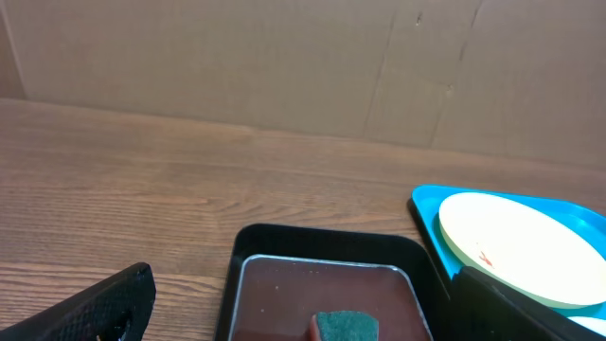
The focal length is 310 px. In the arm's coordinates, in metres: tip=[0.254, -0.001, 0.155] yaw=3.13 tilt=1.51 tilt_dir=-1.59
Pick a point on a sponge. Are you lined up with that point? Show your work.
Sponge: pixel (337, 326)
Where the gripper would land if it went straight down: below the image
Gap right in the image ≈ 0.047 m
Gap up in the image ≈ 0.077 m
Image right, in the arm's axes = (cos(yaw), sin(yaw)) = (cos(3.13), sin(3.13)) = (-1.000, 0.012)
Image up, in the arm's axes = (-sin(yaw), cos(yaw)) = (-0.012, -1.000)
Move = gap right × image right + gap up × image up = 0.047 × (-1.000, 0.012) + 0.077 × (-0.012, -1.000) = (-0.048, -0.076) m
New position = tip + move = (0.254, -0.001) + (-0.048, -0.076) = (0.206, -0.077) m
Length of the move = √((-0.048)² + (-0.076)²) = 0.090 m
Lined up (within 0.02 m)? 0.090 ≥ 0.02, so no
